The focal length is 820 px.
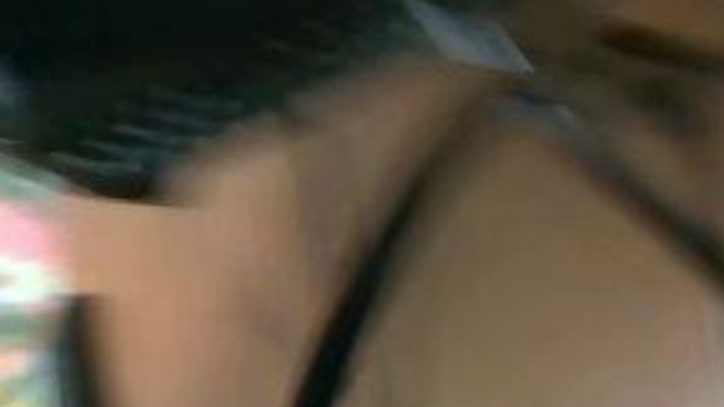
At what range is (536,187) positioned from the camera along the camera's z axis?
21.4cm

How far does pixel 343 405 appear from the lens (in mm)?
267

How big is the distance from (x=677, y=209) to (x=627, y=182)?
0.015 m

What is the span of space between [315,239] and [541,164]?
0.104 meters

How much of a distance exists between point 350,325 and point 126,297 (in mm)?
220

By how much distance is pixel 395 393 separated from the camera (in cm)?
24.6

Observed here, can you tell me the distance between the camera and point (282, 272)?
309 mm

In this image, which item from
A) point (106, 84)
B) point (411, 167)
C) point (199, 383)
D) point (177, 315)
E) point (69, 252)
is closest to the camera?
point (106, 84)

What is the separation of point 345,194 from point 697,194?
0.129 m

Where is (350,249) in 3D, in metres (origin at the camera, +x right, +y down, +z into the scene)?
(-0.004, 0.016, 0.275)

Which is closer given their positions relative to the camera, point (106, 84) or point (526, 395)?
point (106, 84)

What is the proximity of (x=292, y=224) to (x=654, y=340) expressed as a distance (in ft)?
0.518

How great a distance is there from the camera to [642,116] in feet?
0.629

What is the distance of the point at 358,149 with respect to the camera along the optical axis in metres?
0.280

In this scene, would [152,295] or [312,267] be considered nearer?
[312,267]

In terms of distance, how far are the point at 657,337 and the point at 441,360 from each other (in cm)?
6.8

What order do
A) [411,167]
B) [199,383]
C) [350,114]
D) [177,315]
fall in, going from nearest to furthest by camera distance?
[411,167]
[350,114]
[199,383]
[177,315]

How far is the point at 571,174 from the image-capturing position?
20.5cm

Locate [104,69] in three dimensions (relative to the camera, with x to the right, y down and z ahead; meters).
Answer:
(-0.032, -0.017, 0.099)

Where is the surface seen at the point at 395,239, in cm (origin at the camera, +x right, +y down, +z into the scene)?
(1.0, 1.2, 25.7)

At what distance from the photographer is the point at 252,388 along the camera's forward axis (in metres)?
0.317

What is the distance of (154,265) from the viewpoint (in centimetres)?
42.0
